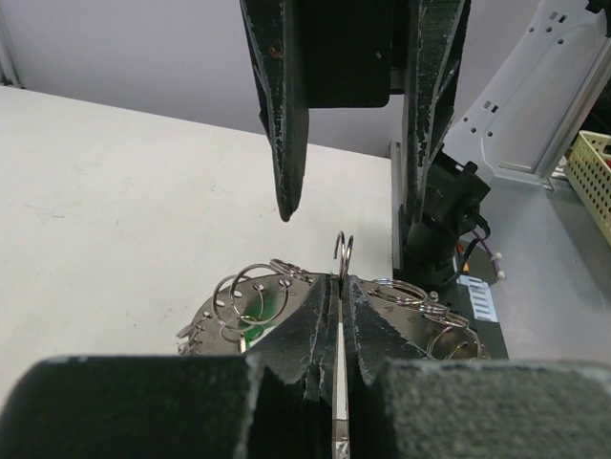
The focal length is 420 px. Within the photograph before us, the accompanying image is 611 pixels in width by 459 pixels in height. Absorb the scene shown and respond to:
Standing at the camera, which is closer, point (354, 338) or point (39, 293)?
point (354, 338)

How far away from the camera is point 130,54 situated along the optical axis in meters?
0.745

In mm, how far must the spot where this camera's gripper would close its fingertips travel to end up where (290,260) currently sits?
376

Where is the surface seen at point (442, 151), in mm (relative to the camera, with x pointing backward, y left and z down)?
(-451, -153, -87)

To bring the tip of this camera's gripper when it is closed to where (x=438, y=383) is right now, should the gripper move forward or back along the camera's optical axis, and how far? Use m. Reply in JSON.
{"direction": "back", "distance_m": 0.117}

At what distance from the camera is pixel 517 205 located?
0.657 metres

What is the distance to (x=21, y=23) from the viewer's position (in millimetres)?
746

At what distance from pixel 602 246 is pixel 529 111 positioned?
0.309 meters

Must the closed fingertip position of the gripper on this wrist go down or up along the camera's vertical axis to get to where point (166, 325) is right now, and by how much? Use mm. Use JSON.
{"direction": "down", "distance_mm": 79}

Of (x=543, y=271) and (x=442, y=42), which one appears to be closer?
(x=442, y=42)

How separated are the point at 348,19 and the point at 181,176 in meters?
0.499

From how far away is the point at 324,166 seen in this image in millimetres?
687

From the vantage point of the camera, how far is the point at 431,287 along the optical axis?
0.492 m

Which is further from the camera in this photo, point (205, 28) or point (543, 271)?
point (205, 28)

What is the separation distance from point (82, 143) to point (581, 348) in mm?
742

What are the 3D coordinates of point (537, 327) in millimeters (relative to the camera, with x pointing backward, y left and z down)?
(-466, -275, 117)

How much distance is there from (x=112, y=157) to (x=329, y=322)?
2.060 feet

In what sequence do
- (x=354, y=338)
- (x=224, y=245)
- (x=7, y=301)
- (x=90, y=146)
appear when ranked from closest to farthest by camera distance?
1. (x=354, y=338)
2. (x=7, y=301)
3. (x=224, y=245)
4. (x=90, y=146)

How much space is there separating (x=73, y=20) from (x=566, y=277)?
34.34 inches

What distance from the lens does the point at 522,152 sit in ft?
2.322

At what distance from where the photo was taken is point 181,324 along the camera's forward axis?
1.446ft

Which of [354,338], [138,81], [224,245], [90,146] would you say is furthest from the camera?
[138,81]

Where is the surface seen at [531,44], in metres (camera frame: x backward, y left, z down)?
(-0.400, -0.229, -0.188)

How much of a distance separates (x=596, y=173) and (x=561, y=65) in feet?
1.079

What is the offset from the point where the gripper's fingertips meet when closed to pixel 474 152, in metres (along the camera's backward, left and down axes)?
(-0.287, -0.171, -0.104)

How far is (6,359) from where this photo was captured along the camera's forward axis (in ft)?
1.307

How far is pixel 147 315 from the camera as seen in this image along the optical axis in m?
0.447
